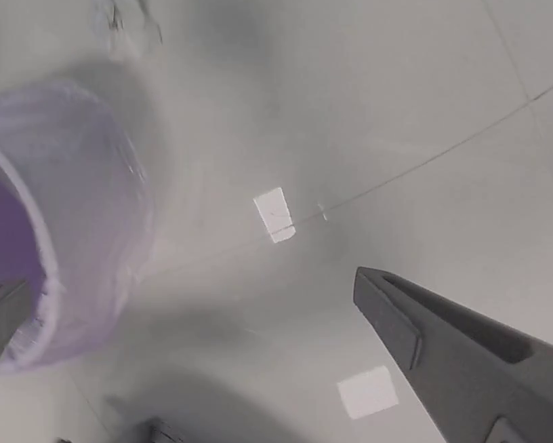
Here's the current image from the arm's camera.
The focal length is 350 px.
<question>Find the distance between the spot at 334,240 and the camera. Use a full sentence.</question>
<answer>The distance between the camera and the spot at 334,240 comes out to 469 mm.</answer>
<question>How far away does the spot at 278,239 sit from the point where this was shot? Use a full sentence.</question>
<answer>Relative to the camera, the spot at 278,239 sits at a depth of 467 mm.</answer>
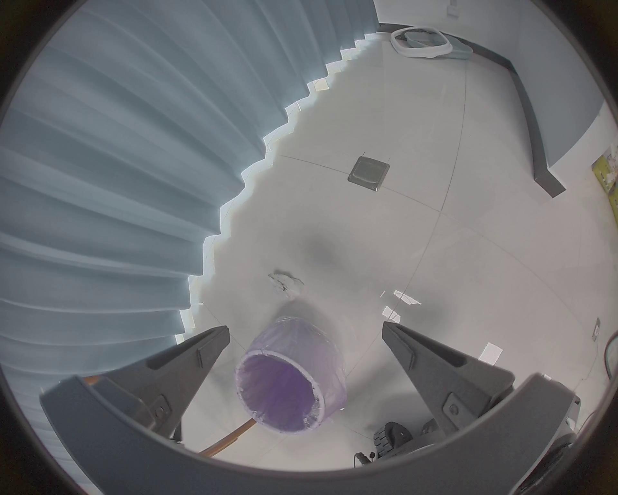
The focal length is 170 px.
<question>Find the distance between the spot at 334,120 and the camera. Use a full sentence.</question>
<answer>The distance between the camera and the spot at 334,120 comes out to 628 mm.</answer>
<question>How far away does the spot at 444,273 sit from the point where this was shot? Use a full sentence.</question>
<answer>Relative to the camera, the spot at 444,273 sits at a depth of 406 mm.</answer>
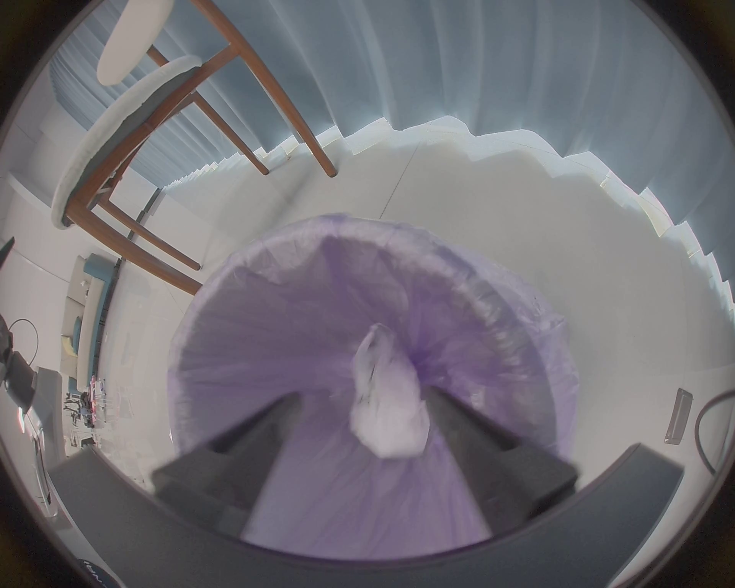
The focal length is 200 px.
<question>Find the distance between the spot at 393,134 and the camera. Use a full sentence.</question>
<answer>The distance between the camera and the spot at 393,134 comes out to 485 mm.</answer>
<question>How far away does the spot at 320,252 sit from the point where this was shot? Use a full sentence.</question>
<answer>Relative to the camera, the spot at 320,252 sits at a depth of 111 mm.</answer>
